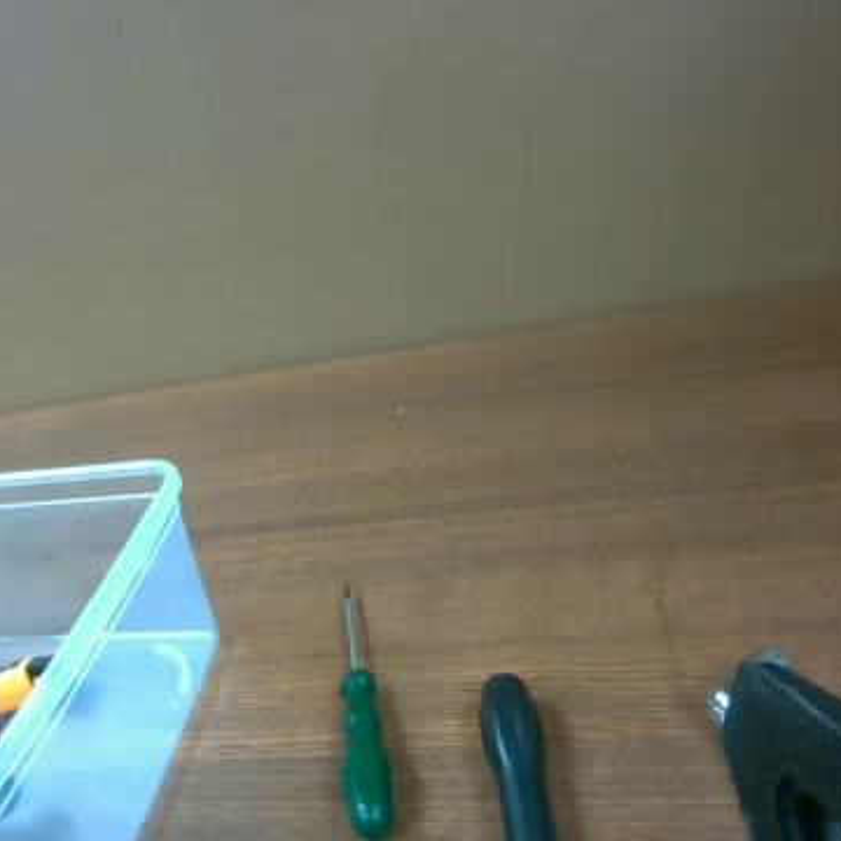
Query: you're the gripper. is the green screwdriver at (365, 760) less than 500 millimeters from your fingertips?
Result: yes
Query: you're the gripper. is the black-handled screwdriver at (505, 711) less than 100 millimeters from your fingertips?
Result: no
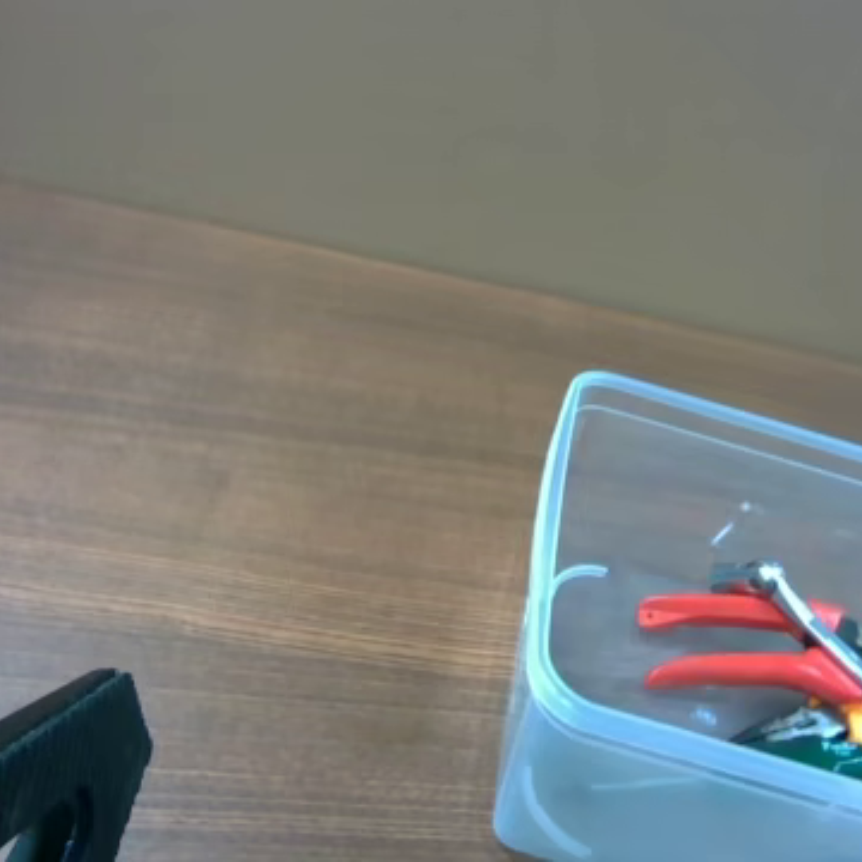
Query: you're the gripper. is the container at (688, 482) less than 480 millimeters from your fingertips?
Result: yes
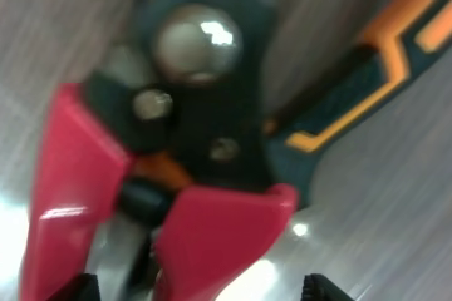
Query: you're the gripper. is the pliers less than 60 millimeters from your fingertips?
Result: yes
